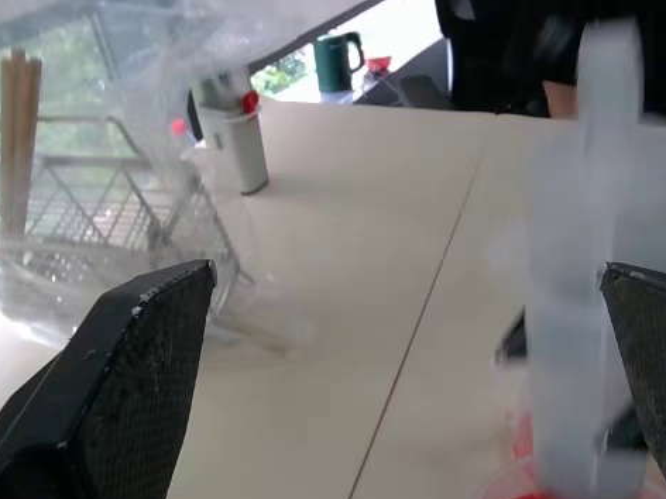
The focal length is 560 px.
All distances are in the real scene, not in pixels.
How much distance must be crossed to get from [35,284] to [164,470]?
33.6 centimetres

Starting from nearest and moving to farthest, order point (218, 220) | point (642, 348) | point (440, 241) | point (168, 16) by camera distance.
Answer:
point (642, 348) < point (168, 16) < point (218, 220) < point (440, 241)

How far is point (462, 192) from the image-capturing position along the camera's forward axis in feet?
1.985

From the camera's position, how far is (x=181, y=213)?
0.372 m

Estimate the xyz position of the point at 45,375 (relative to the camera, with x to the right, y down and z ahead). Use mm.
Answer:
(-33, 14, 65)

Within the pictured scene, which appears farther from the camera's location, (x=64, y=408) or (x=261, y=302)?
(x=261, y=302)

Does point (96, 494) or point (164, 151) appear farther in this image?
point (164, 151)

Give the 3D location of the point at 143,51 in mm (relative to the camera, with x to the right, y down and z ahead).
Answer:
(-118, -123, 348)

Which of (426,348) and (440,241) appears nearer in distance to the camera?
(426,348)

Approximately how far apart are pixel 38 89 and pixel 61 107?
1.7 centimetres

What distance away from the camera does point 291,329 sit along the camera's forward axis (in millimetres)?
457

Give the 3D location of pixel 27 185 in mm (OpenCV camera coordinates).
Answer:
(-194, -41, 359)

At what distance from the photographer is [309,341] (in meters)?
0.448

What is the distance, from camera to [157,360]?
7.6 centimetres

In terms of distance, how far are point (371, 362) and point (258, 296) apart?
119 mm

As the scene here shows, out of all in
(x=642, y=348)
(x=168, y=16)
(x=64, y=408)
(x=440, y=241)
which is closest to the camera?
(x=64, y=408)

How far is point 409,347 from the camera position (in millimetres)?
434

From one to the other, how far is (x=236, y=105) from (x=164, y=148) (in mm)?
224

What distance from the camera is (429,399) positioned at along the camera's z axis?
0.394 meters

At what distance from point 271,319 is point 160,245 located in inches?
5.43

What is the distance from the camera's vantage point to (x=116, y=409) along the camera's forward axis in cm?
6.5

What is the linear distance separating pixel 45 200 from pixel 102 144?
0.164 feet

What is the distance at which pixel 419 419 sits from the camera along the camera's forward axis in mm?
382
